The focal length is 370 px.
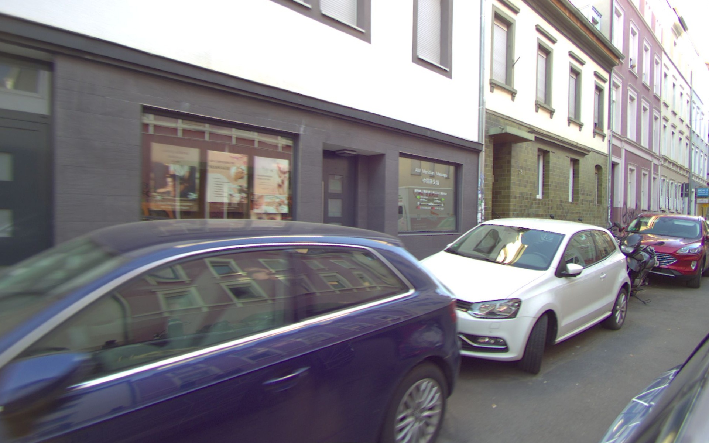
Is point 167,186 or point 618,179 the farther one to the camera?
point 618,179

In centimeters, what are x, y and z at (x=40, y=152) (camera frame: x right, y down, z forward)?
(-349, -71, 413)

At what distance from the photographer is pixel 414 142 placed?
7.78m

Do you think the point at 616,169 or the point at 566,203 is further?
the point at 616,169

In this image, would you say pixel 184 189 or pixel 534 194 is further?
pixel 534 194

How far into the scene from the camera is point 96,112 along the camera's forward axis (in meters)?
4.18

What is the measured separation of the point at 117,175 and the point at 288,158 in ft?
8.03

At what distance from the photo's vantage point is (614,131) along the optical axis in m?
16.2

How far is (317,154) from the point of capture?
20.2ft

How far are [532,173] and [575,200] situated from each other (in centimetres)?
361

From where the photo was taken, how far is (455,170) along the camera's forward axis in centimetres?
907

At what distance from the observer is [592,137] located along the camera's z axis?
14.7 metres

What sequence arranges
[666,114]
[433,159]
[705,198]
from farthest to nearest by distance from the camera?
[705,198], [666,114], [433,159]

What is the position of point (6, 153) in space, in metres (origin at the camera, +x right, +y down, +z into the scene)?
(-3.72, -0.66, 3.97)

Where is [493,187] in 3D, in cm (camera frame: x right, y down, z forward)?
(388, -77, 989)

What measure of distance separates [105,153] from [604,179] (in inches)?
708

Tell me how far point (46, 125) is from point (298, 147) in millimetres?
3220

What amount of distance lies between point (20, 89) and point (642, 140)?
24.9m

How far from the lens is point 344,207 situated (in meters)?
7.38

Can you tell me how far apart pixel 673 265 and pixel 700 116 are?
3269 cm

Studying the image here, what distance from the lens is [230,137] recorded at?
5553 mm

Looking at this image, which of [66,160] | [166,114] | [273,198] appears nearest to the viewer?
[66,160]

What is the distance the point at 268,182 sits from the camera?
582 cm
